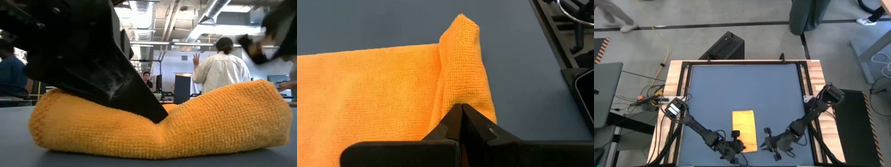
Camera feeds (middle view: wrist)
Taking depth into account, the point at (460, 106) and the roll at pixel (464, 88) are 14 mm apart.
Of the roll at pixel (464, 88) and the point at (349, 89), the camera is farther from the point at (349, 89).
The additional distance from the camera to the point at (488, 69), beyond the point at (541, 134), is 31 mm.
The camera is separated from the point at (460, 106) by 99 mm.
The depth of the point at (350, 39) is 164 mm.
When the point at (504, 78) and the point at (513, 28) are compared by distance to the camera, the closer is the point at (504, 78).
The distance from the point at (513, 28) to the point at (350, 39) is 185 mm.
